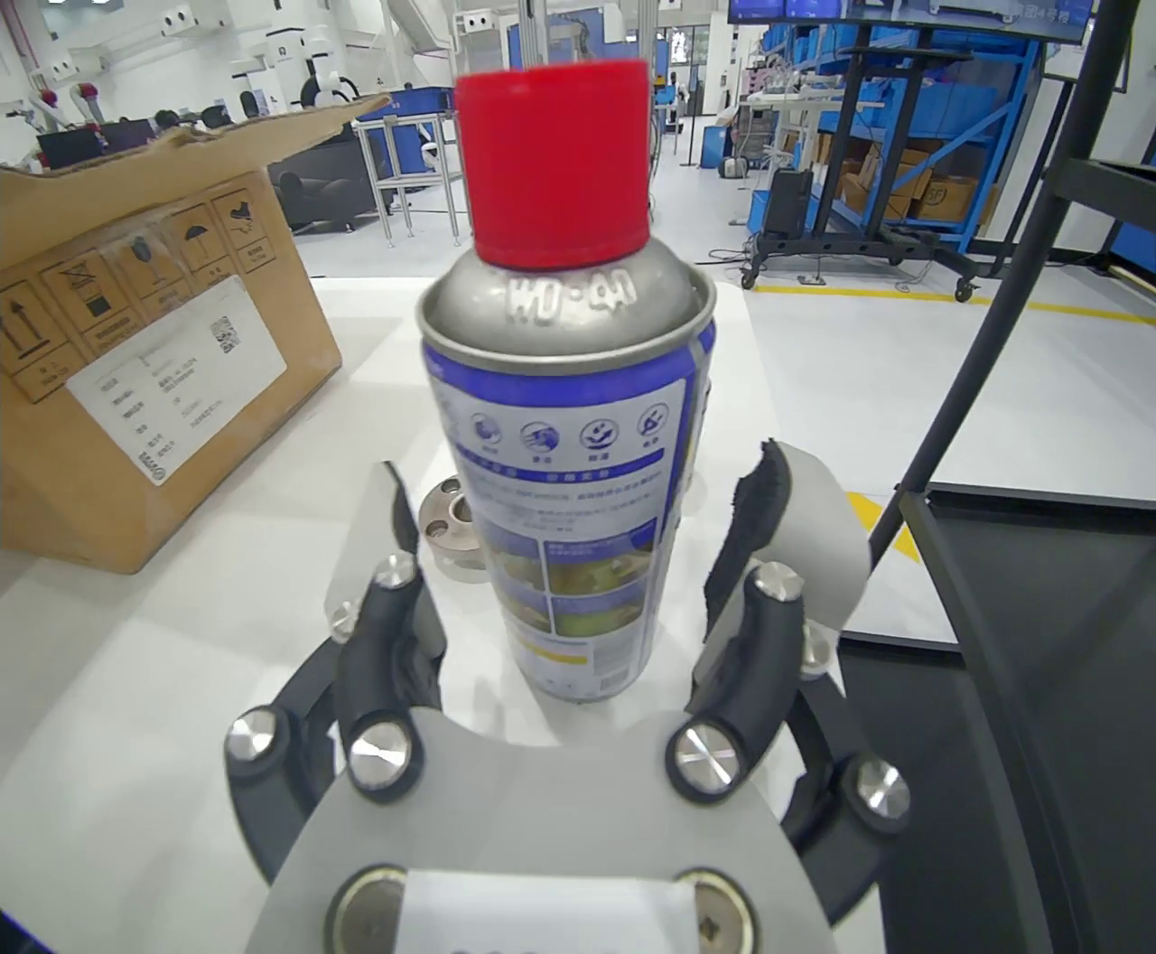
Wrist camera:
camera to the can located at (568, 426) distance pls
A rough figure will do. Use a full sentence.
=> The camera's distance to the can located at (568, 426) comes out to 77 mm.
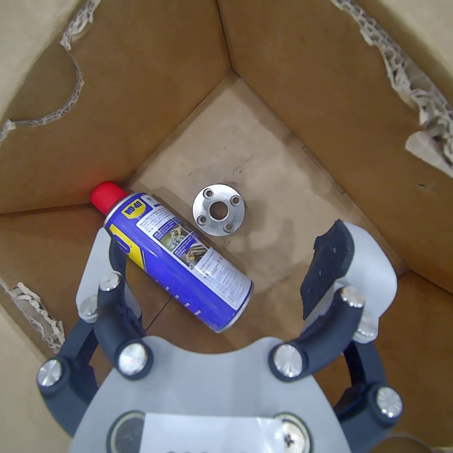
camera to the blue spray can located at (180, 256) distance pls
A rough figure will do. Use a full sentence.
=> The camera's distance to the blue spray can located at (180, 256) comes out to 192 mm.
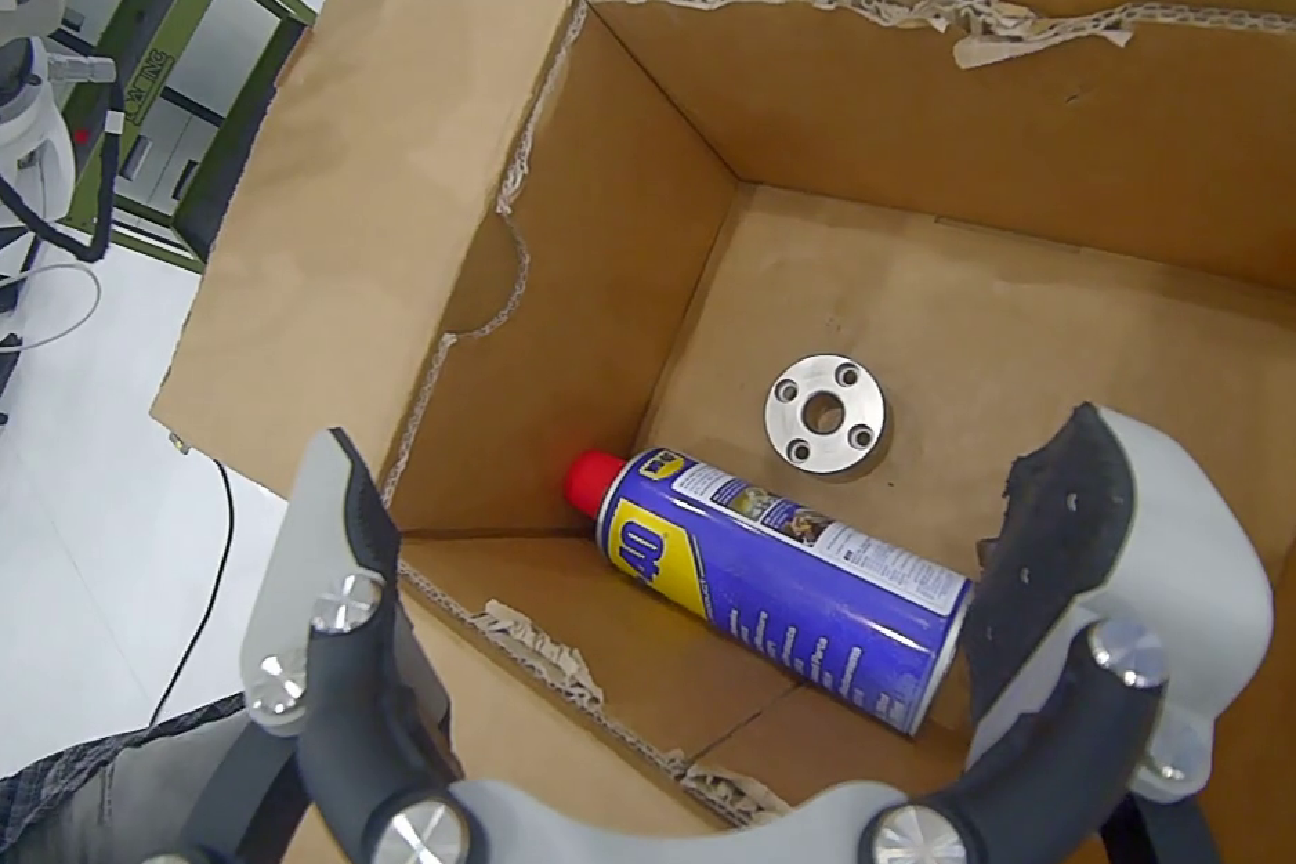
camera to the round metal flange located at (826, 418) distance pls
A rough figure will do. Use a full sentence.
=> The camera's distance to the round metal flange located at (826, 418) comes out to 321 mm.
